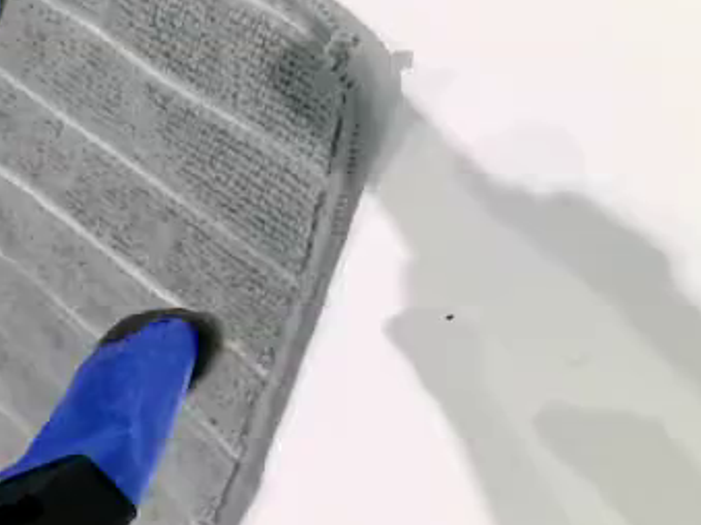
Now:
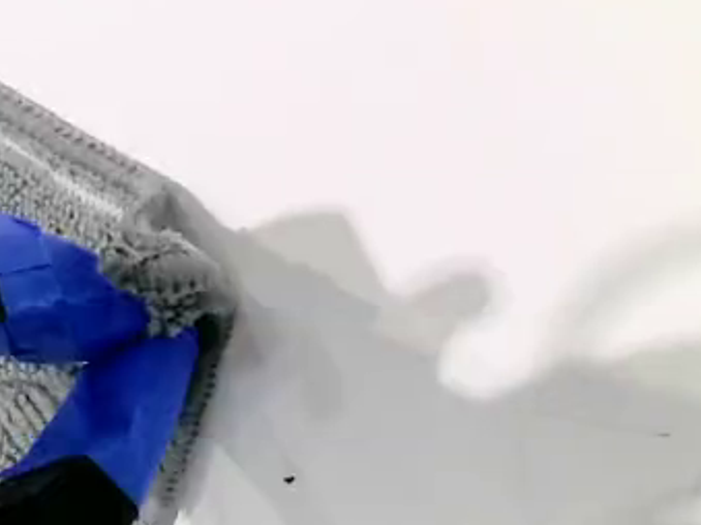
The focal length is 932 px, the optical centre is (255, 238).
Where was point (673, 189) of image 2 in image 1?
out of view
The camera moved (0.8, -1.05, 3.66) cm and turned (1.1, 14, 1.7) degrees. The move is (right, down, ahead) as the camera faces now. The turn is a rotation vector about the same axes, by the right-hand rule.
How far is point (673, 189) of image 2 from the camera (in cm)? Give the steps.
Same point in image 1: out of view, so can't triangulate
Depth ~ 10.9 cm
